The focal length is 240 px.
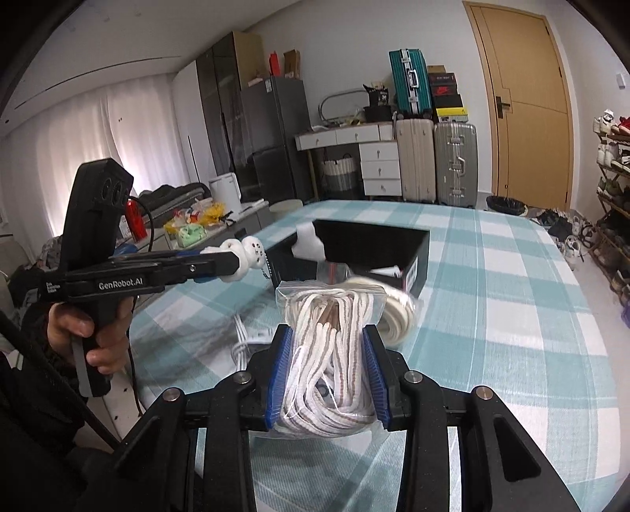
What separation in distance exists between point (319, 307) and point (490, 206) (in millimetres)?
1299

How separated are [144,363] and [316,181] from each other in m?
2.410

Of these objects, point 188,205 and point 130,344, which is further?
point 188,205

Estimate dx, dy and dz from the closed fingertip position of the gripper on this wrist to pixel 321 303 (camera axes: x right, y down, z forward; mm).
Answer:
(-4, -20, 3)

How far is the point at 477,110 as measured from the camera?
4.890ft

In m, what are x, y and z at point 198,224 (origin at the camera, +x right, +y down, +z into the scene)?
(-0.577, -0.220, 0.962)

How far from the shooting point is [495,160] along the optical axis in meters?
1.668

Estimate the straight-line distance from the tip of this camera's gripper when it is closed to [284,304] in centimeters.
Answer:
3.4

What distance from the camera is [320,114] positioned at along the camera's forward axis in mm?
2166

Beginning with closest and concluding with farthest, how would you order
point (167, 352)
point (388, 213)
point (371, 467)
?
point (371, 467), point (167, 352), point (388, 213)

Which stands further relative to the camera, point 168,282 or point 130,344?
point 130,344

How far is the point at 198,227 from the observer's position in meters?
0.917

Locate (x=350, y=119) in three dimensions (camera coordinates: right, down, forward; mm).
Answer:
(207, -1338, 1788)

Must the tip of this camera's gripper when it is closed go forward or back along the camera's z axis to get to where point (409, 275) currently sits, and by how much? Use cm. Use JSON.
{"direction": "forward", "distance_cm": 9.1}

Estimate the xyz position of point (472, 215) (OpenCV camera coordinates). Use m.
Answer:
(0.351, -0.139, 0.497)

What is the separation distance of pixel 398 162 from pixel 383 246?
176.6 cm

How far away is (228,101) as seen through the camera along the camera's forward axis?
6.958 ft

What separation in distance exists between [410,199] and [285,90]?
5.416 ft

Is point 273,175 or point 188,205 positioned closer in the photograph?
point 188,205

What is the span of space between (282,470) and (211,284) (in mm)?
332

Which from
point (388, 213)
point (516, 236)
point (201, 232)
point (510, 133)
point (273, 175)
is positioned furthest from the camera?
point (273, 175)

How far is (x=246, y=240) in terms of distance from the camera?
22.7 cm

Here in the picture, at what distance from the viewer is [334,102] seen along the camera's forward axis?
6.630 ft

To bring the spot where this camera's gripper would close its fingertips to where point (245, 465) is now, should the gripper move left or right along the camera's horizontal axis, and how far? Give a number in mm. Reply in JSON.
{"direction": "left", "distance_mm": 22}

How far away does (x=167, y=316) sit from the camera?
0.327m

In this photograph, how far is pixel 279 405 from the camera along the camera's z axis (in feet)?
0.268

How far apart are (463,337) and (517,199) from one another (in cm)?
241.6
